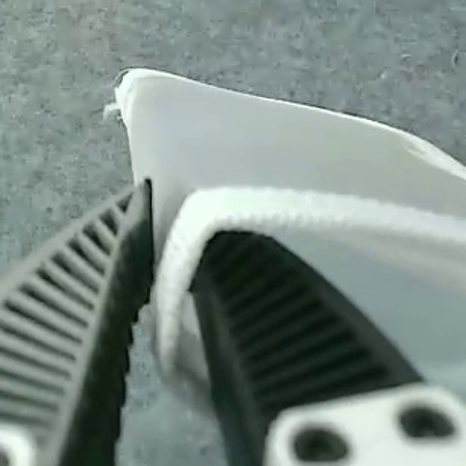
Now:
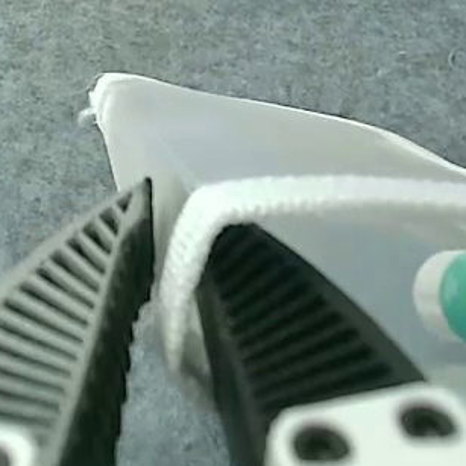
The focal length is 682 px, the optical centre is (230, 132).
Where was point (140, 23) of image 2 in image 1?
[145, 34]
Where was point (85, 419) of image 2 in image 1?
on the gripper
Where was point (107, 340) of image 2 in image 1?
on the gripper
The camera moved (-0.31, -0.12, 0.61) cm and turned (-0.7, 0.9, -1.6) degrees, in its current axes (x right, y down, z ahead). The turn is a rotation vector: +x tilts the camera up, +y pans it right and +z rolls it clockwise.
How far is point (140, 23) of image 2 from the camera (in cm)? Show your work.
Same point in image 1: (145, 34)
Lens distortion: small
Without the rotation = (145, 34) rotated by (0.7, -0.9, 1.6) degrees = (137, 23)
Parallax in x = 137 - 140 = -3 px, too small to triangulate
Estimated depth ~ 42.8 cm
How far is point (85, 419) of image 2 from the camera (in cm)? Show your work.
Same point in image 1: it moves with the camera, so can't triangulate
Estimated depth ~ 8.8 cm
